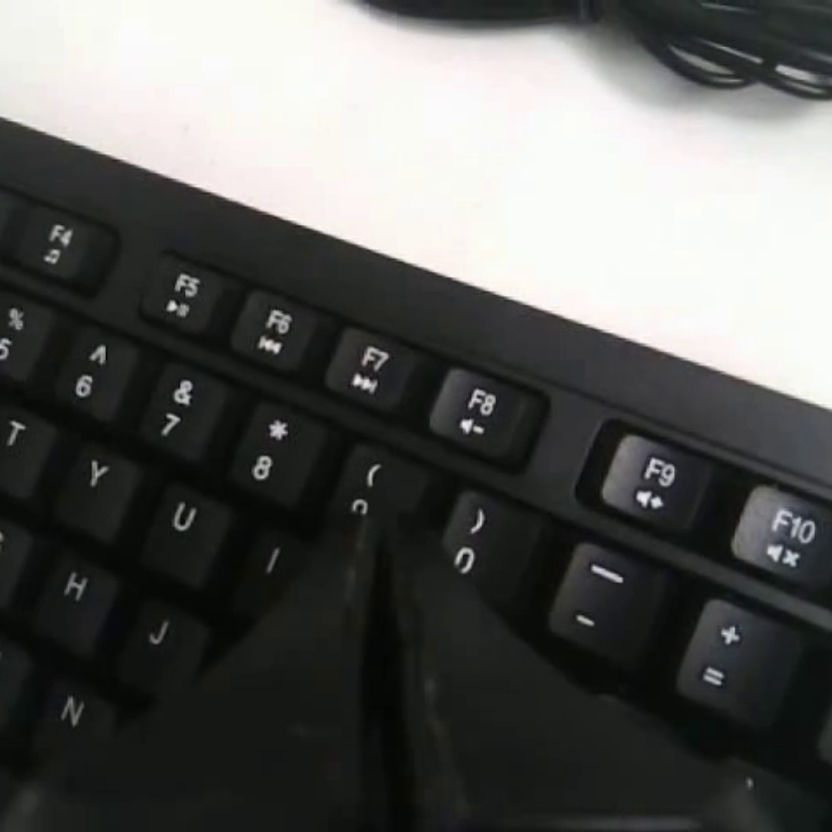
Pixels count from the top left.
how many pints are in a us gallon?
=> 8 pints
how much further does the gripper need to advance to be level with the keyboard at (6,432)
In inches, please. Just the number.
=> 1.8
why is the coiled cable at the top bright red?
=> it isn't red, the cable at the top is black.
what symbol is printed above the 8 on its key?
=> an asterisk
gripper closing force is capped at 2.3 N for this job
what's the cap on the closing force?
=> 2.3 N
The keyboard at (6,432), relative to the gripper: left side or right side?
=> left
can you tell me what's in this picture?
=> a close view of a black keyboard with pale lettering on a white surface, with a dark cable at the top and a dark gripper reaching in from the bottom.
